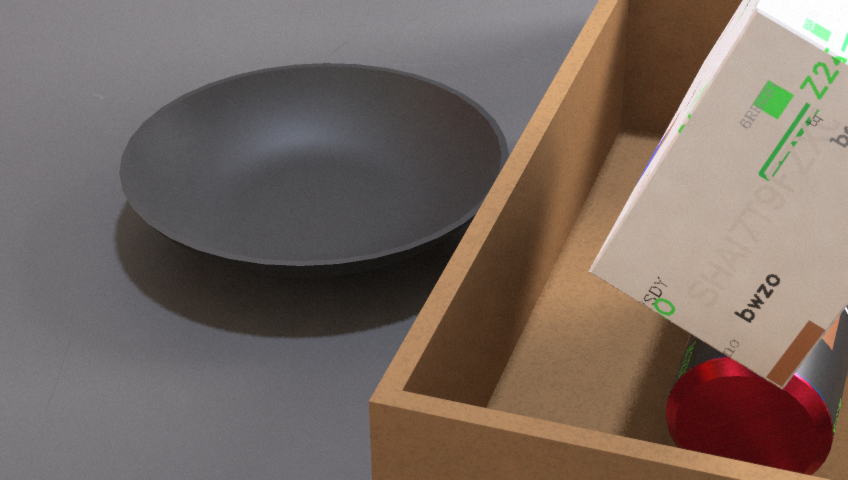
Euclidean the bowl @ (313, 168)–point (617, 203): 5.1 inches
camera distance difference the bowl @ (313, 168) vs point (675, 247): 9.3 inches
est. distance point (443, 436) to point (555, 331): 6.1 inches
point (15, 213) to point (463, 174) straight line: 7.3 inches
